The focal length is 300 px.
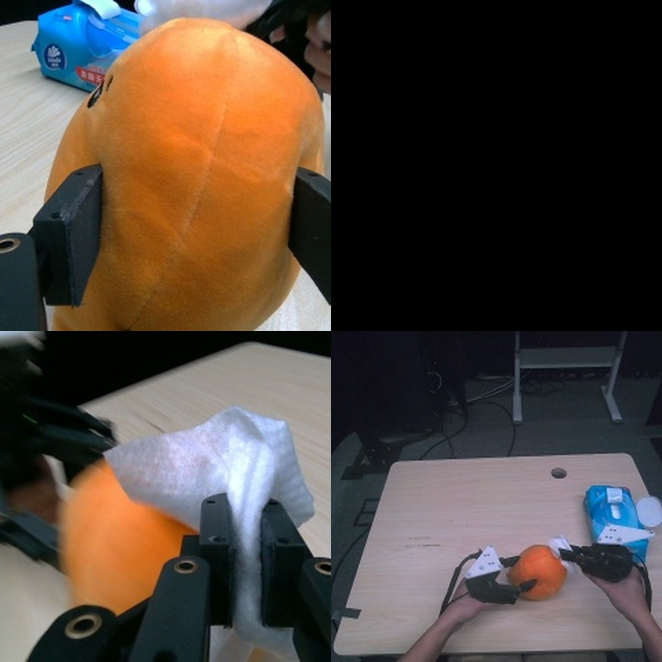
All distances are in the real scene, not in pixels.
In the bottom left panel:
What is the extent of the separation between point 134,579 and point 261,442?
0.067 meters

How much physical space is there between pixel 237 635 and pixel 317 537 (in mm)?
179

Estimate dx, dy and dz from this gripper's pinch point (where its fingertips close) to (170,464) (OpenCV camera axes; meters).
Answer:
(-0.023, -0.018, 0.002)

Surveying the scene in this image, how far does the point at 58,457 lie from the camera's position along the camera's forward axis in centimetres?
21.5

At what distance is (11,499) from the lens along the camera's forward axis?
0.723ft

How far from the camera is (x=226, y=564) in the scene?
7.2 cm

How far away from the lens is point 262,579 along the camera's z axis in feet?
0.260

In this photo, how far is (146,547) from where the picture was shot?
117mm

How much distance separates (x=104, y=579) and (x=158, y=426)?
34.4cm

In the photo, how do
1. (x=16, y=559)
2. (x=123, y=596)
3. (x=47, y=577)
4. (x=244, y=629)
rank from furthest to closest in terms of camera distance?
(x=16, y=559)
(x=47, y=577)
(x=123, y=596)
(x=244, y=629)

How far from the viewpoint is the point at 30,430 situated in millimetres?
204

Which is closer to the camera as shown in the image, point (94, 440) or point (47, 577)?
point (94, 440)

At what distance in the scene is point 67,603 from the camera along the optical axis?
24.5cm

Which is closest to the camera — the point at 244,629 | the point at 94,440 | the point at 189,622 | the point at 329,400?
the point at 189,622

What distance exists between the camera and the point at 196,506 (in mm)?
106

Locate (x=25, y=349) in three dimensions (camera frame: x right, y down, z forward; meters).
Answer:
(-0.078, -0.083, 0.181)

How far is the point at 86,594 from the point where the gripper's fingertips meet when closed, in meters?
0.061

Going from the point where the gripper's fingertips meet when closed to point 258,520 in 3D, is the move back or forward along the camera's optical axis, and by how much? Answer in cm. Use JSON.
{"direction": "back", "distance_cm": 2.4}

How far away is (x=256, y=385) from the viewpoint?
1.528ft

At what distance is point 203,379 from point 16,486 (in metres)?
0.405

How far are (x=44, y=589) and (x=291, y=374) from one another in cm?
46.4

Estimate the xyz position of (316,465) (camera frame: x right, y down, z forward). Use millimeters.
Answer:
(156, -32, 291)

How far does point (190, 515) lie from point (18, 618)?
0.202m

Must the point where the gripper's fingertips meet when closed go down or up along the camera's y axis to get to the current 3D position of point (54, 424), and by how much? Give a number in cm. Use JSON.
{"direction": "up", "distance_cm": 5.7}

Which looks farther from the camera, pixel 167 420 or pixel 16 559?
pixel 167 420

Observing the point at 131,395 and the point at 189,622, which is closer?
the point at 189,622

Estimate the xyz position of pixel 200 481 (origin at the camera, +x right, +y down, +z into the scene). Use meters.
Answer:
(0.013, -0.005, 0.105)
